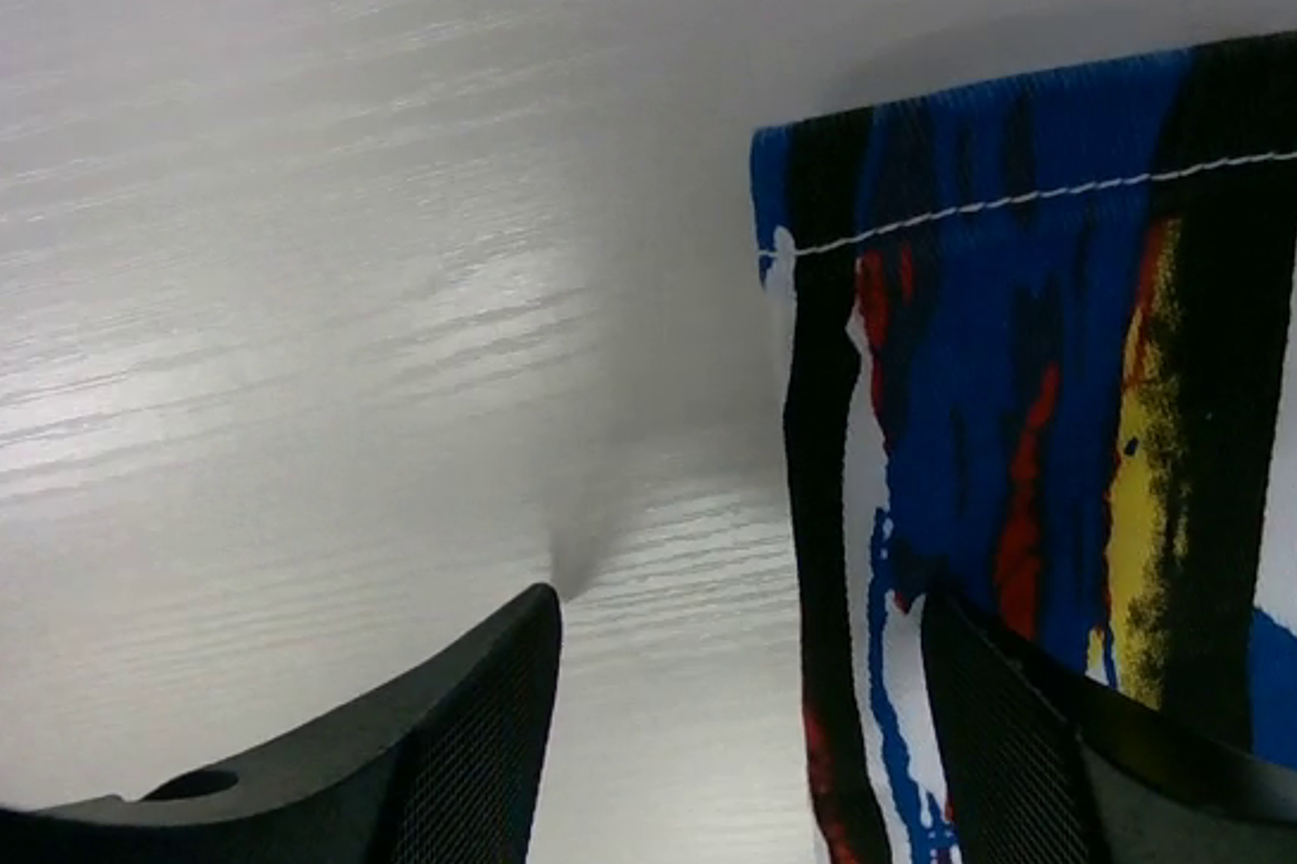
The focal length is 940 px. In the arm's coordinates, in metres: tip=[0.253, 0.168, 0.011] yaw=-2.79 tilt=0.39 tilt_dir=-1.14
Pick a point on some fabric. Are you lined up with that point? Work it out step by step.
Fabric: at (1157, 329)
Going straight down, the gripper lands at: (741, 609)
Offset right in the picture ≈ 0.057 m
Offset up in the picture ≈ 0.047 m
Picture right, in the arm's axes = (cos(yaw), sin(yaw)) = (cos(-2.79), sin(-2.79)) = (-0.939, -0.344)
Picture up, in the arm's axes = (-sin(yaw), cos(yaw)) = (0.344, -0.939)
Move = offset right · picture right + offset up · picture up = 0.057 · (-0.939, -0.344) + 0.047 · (0.344, -0.939) = (-0.037, -0.064) m
New position = tip + move = (0.253, 0.168) + (-0.037, -0.064) = (0.216, 0.104) m
Distance to move = √((-0.037)² + (-0.064)²) = 0.074 m
Lined up (within 0.02 m)? 0.074 ≥ 0.02, so no
